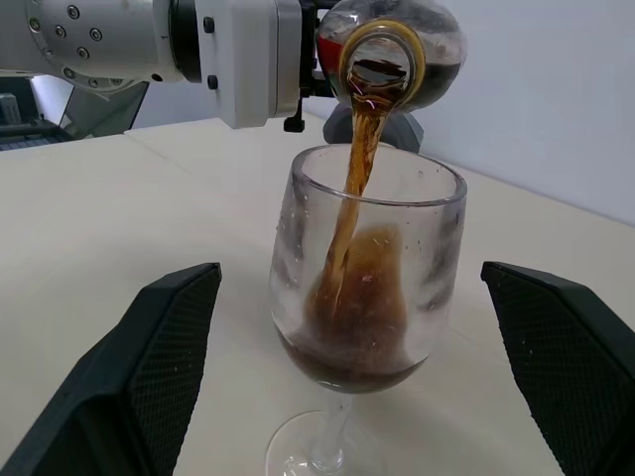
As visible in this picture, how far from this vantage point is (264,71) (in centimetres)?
15.9

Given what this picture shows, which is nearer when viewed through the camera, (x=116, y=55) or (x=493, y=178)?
(x=116, y=55)

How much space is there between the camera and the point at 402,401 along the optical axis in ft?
0.83

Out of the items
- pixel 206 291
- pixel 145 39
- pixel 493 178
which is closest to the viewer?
pixel 206 291

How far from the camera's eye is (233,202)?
0.47 meters

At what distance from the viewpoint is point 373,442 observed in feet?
0.75

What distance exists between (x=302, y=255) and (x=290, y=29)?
0.292ft

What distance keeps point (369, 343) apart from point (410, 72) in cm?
9.3

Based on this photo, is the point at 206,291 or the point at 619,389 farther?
the point at 206,291

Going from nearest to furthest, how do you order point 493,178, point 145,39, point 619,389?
point 619,389
point 145,39
point 493,178

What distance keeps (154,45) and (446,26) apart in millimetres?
138

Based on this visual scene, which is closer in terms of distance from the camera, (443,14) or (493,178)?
(443,14)

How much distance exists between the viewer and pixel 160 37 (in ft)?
0.61

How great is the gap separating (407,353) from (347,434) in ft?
0.38

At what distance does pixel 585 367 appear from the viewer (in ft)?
0.22

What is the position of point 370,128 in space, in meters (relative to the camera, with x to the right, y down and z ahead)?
(0.022, -0.039, 0.142)

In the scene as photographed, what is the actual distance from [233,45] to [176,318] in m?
0.12

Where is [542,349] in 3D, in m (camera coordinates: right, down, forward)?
(0.046, 0.023, 0.078)

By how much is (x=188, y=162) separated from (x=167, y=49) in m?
0.39

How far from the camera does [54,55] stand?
195 mm

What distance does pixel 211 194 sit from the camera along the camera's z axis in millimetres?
483

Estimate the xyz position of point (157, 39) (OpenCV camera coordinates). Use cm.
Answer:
(-7.4, -9.5, 18.7)

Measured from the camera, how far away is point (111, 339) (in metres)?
0.06
